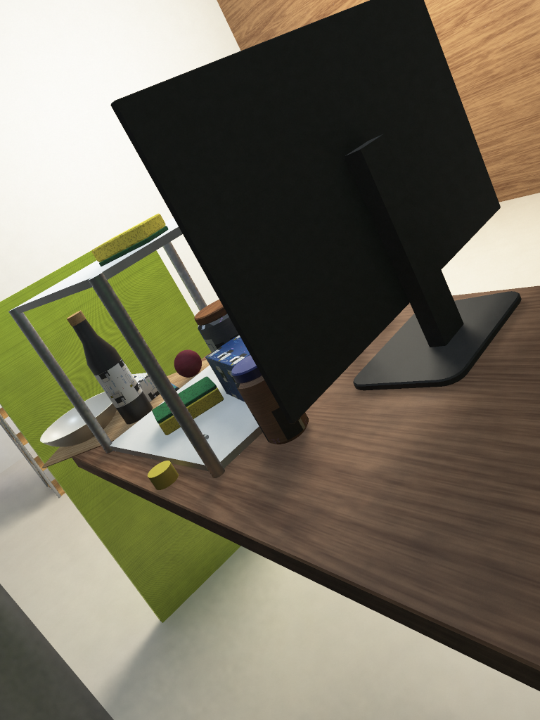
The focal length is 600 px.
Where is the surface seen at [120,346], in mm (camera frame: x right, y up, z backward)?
(-388, 34, -1549)

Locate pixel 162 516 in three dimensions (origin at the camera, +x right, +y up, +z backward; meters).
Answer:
(-0.292, -0.423, -1.613)

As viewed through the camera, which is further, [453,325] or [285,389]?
[453,325]

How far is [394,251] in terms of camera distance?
741 mm

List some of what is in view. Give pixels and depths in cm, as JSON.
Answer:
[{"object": "monitor", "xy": [329, 198], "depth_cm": 68.8}, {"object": "bowl", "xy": [76, 421], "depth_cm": 128.7}]

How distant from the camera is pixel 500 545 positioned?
0.454 metres

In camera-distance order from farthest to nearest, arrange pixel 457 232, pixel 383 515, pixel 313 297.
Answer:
1. pixel 457 232
2. pixel 313 297
3. pixel 383 515

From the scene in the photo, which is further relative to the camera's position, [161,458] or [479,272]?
[479,272]

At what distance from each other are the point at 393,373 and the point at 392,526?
28.1cm

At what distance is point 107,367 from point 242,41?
4.088 metres

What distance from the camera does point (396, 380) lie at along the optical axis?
29.68 inches

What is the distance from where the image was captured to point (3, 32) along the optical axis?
3630 mm

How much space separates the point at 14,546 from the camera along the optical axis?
2565 millimetres

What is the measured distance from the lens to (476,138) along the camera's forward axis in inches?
137.05

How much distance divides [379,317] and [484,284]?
205.2 cm

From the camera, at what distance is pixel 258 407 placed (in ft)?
2.465

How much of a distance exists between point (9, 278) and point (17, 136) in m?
0.875

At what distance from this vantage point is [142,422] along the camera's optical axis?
109.2cm
